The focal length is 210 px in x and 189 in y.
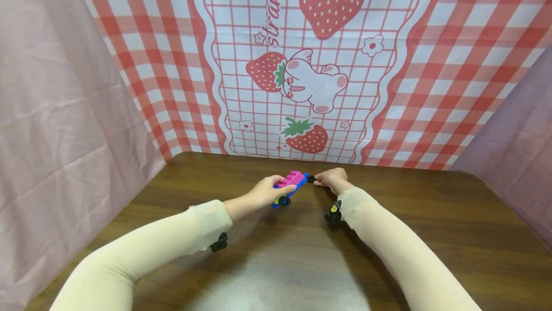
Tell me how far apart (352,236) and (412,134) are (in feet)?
1.203

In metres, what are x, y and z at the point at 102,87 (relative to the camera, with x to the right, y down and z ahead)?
(-0.389, -0.172, 0.482)

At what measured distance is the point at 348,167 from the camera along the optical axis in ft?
2.356

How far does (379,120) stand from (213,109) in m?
0.480

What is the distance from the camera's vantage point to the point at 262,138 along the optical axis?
0.683 meters

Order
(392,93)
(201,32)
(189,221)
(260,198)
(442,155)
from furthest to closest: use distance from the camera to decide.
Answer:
(442,155)
(392,93)
(201,32)
(260,198)
(189,221)

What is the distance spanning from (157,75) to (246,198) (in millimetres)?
469

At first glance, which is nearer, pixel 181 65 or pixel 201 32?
pixel 201 32

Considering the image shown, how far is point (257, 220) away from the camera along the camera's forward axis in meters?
0.531

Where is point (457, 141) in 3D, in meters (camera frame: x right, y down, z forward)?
(0.536, -0.042, 0.602)

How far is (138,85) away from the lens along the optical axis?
560mm

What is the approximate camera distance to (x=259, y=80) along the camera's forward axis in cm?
54.1

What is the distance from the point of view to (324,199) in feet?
1.921

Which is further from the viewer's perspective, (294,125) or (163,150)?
(163,150)

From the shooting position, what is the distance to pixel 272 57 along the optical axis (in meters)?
0.494

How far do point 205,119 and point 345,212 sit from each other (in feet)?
1.656

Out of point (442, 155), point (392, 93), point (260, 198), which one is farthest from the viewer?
point (442, 155)

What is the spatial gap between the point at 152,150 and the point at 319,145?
532 millimetres

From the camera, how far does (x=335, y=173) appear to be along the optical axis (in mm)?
546

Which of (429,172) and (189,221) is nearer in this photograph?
(189,221)

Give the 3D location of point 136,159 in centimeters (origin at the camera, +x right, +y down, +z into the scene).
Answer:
(-39.1, 1.5, 60.9)

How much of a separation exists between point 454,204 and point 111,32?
0.946 meters

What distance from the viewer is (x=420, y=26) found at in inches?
16.83
